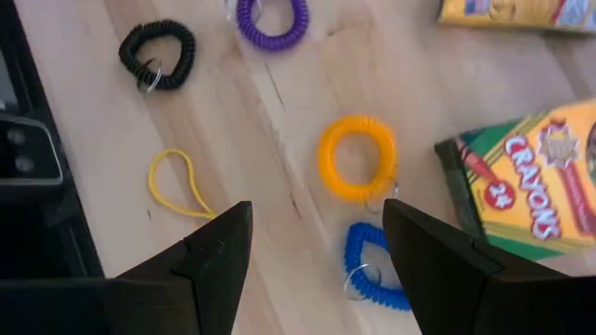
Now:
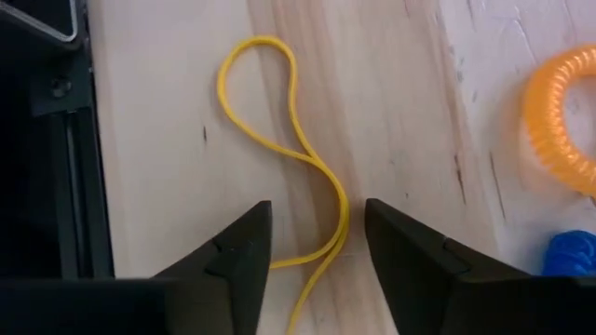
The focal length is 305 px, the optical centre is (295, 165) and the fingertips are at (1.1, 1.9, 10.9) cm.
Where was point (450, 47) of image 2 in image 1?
[275, 130]
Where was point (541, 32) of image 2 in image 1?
[324, 111]
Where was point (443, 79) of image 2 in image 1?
[275, 149]
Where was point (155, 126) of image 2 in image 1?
[119, 214]
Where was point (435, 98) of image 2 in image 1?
[273, 161]
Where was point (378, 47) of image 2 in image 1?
[235, 139]
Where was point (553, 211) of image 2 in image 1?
[349, 214]
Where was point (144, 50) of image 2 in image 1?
[104, 172]
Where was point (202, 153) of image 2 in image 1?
[149, 223]
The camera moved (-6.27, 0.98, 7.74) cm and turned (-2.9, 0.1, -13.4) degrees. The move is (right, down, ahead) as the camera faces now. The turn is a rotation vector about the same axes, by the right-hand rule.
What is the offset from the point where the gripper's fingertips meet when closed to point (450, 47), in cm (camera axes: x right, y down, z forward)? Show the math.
Same point in image 1: (275, 130)
Lens distortion: small
Corrected for the turn = (275, 130) rotated by (2.9, -0.1, 13.4) degrees = (285, 111)
Disparity in x = 285 - 450 = -165 px
Pixels from centre = 285 - 295 = -10 px
Depth = (focal length · move right - pixels from centre · move ahead) / disparity = (305 · (-6.27) - (-10) · 7.74) / (-165) = (-1912.35 - (-77.4)) / (-165) = -1834.95 / (-165) = 11.1 cm
Right of the camera = (x - centre x) · depth / focal length = (450 - 295) · 11.1 / 305 = 5.6 cm
Down from the camera = (y - centre y) · depth / focal length = (47 - 165) · 11.1 / 305 = -4.3 cm
Offset = (right, down, depth) - fingertips = (5.6, -4.3, 11.1) - (1.1, 1.9, 10.9) = (4.5, -6.2, 0.2) cm
Between the fingers? no
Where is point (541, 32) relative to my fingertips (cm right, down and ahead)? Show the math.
Same point in image 1: (324, 111)
Lens distortion: small
Corrected for the turn = (324, 111) rotated by (2.9, -0.1, 13.4) degrees = (337, 103)
Disparity in x = 337 - 541 = -204 px
Pixels from centre = 337 - 295 = 42 px
Depth = (focal length · move right - pixels from centre · move ahead) / disparity = (305 · (-6.27) - 42 · 7.74) / (-204) = (-1912.35 - 325.08) / (-204) = -2237.43 / (-204) = 11.0 cm
Right of the camera ≈ 9.0 cm
Down from the camera ≈ -4.9 cm
Offset = (right, down, depth) - fingertips = (9.0, -4.9, 11.0) - (1.1, 1.9, 10.9) = (7.9, -6.8, 0.1) cm
Between the fingers? no
